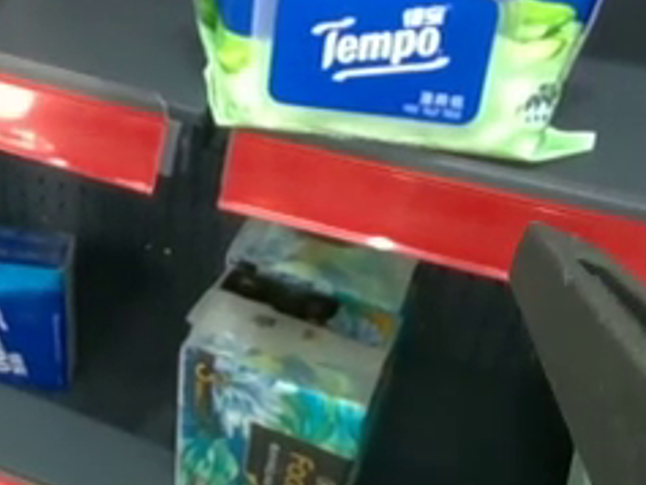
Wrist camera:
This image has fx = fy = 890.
Operator: Which of the spot at (355, 72) or the teal patterned box at (295, 399) is the shorter distance from the camera?
Robot: the spot at (355, 72)
Operator: Give an estimate of the distance between the spot at (181, 83) and the teal patterned box at (295, 399).
Robot: 242mm
Operator: Give the 3D distance separating the spot at (263, 410) and the spot at (151, 44).
Robot: 266mm
Operator: How much distance separates the camera from the spot at (323, 262)?
Robot: 678mm
Operator: Tell me whether the spot at (151, 44) is closer to the camera than the spot at (361, 355). Return a boolean.
Robot: true
Operator: How far off is the spot at (181, 83) from whoever took this picture?
Robot: 457mm
